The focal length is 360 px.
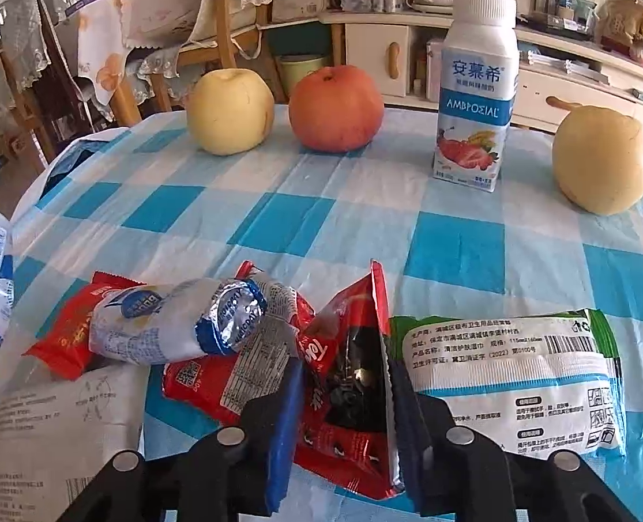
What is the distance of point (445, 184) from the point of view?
23.9cm

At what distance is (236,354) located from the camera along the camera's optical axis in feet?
0.440

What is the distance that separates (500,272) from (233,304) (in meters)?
0.139

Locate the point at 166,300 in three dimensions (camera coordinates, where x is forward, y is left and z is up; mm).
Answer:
(139, 65, -16)

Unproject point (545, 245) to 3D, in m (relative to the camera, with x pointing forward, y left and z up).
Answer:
(0.186, -0.136, 0.011)

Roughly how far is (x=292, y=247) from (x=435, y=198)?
10.1 cm

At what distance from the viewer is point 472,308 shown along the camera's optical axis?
0.164 meters

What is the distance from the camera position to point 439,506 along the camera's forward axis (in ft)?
0.193

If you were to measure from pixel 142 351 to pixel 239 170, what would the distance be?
19.2cm

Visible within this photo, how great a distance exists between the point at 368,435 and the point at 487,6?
0.742 feet

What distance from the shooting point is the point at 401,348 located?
0.454ft

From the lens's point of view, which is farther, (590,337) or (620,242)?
(620,242)

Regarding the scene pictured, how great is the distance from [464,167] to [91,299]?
0.250 meters

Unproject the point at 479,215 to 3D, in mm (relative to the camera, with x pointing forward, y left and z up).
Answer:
(211, -101, 30)

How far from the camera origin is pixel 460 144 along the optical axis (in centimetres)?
21.6

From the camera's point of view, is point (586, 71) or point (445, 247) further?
point (586, 71)

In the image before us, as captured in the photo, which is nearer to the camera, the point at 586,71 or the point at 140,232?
the point at 140,232

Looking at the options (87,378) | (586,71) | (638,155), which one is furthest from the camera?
(586,71)

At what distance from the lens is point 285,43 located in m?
1.331

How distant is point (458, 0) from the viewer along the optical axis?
16.2 cm

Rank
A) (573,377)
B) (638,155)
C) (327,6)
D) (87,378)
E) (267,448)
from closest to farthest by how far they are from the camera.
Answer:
(267,448)
(573,377)
(87,378)
(638,155)
(327,6)

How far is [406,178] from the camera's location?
0.248 meters

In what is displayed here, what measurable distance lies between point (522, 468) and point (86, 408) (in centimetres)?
16.5
